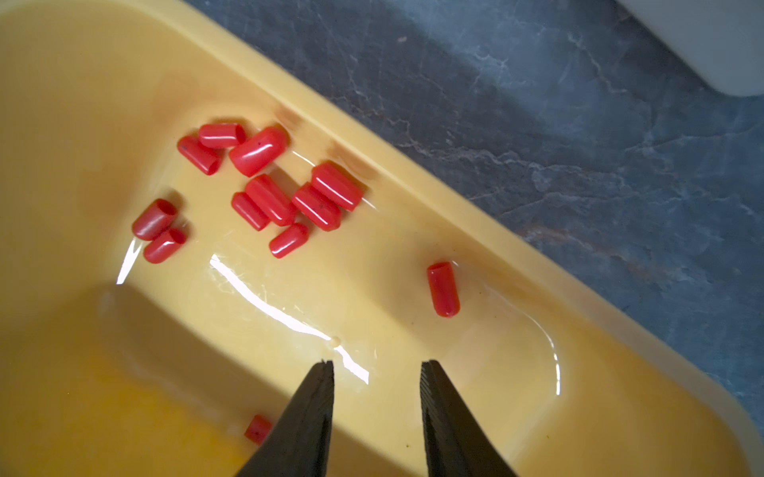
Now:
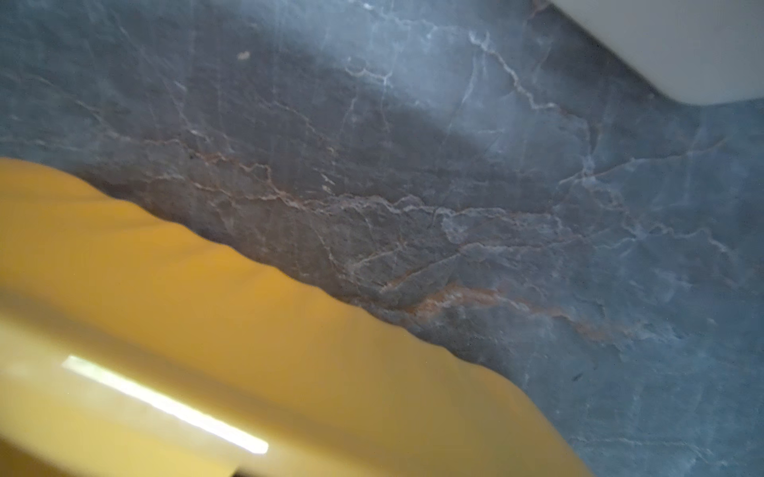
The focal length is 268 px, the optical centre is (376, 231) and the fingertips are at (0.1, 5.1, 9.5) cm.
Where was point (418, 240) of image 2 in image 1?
[512, 186]
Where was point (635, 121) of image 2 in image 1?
[687, 107]
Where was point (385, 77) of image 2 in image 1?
[503, 62]
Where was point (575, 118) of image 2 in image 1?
[641, 101]
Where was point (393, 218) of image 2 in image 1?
[495, 168]
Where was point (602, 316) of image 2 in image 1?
[649, 259]
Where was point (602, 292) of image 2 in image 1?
[651, 239]
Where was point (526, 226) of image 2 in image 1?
[596, 182]
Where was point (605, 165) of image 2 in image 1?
[661, 139]
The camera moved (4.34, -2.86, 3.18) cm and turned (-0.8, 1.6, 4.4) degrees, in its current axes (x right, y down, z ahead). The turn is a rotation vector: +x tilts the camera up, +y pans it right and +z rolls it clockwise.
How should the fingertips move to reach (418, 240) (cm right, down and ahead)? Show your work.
In image 1: (512, 186)
Lens distortion: small
Corrected for the turn = (512, 186) rotated by (0.8, -1.6, -4.4) degrees = (499, 173)
Shift in x = 499 - 418 = 81 px
Pixels from centre = 499 - 376 = 123 px
Depth = (focal length * move right - pixels from centre * move ahead) / shift = (268 * 4.34 - 123 * 3.18) / 81 = (1163.12 - 391.14) / 81 = 771.98 / 81 = 9.5 cm
Right of the camera = (x - centre x) * depth / focal length = (418 - 376) * 9.5 / 268 = 1.5 cm
Down from the camera = (y - centre y) * depth / focal length = (240 - 231) * 9.5 / 268 = 0.3 cm
Offset = (right, down, depth) - fingertips = (1.5, 0.3, 9.5) - (0.1, 5.1, 9.5) = (1.4, -4.8, 0.0) cm
Between the fingers? no
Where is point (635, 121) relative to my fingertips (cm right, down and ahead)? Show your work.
In image 1: (687, 107)
Lens distortion: small, but non-square pixels can throw off triangulation
Depth by eye ~ 8.7 cm
Right of the camera ~ 8.5 cm
Down from the camera ~ -3.3 cm
Offset = (right, down, depth) - fingertips = (8.5, -3.3, 8.7) - (0.1, 5.1, 9.5) = (8.4, -8.4, -0.8) cm
Between the fingers? no
